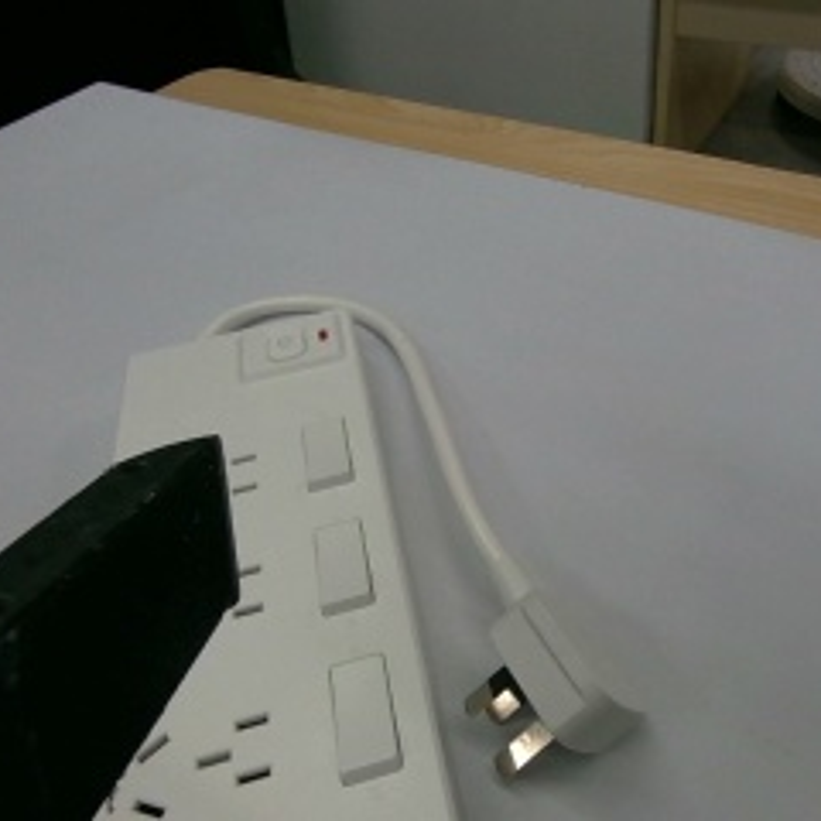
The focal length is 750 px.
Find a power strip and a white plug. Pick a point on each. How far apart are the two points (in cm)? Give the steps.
Power strip: pixel (292, 737), depth ≈ 17.2 cm
White plug: pixel (559, 679), depth ≈ 16.9 cm
Gap across the image ≈ 6.4 cm
Depth gap = 17.2 - 16.9 = 0.3 cm
Straight-line distance = √(gap across the image² + depth gap²) = √(6.4² + 0.3²) = 6.4 cm
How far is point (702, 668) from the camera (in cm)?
20.3
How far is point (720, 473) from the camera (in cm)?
25.0
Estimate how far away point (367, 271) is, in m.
0.349
